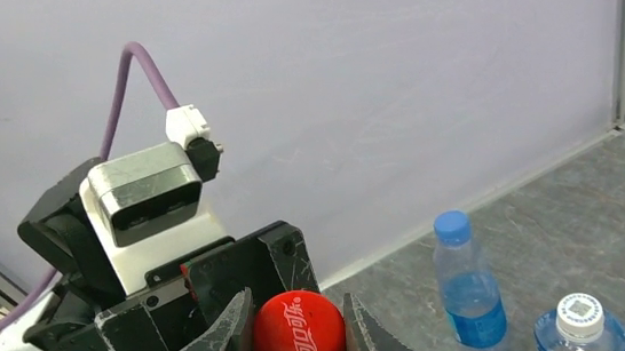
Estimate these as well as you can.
If someone meant to list the blue cap @ 452,228 and the red cap @ 300,325 from left to right but mistakenly went right to left, which would they name first, the blue cap @ 452,228 or the red cap @ 300,325? Answer in JSON.
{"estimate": "the blue cap"}

Which vertical line of a 3x3 composition grid lies farther from the blue-labelled bottle @ 467,282: left or right? Answer in JSON.
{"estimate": "left"}

Sweeping a vertical line from the image's left edge toward its right, would it reach the blue-labelled bottle @ 467,282 before the white cap @ 579,311? Answer in JSON.
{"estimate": "yes"}

If fog creeps into the image from the top edge, which of the white cap @ 579,311 or the blue cap @ 452,228 is swallowed first? Answer in JSON.
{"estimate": "the blue cap"}

Sliding the white cap @ 579,311 away from the blue cap @ 452,228? Push it left or right, as the camera sees it? Answer in JSON.
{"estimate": "right"}

